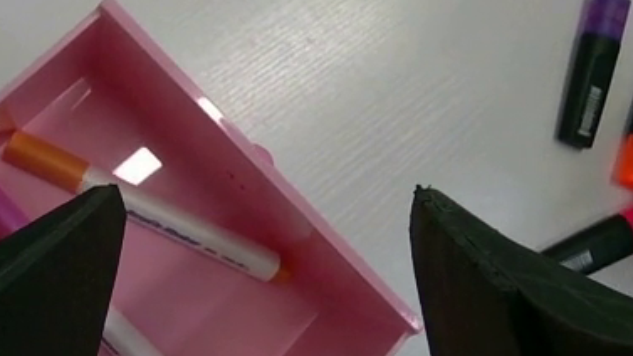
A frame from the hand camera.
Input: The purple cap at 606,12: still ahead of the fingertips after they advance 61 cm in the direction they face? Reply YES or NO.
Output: NO
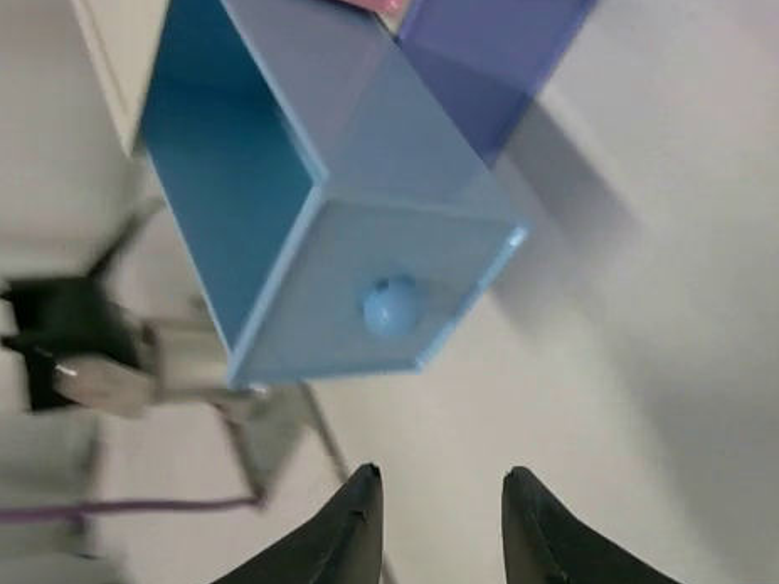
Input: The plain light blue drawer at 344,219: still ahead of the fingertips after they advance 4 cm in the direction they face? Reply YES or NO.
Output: YES
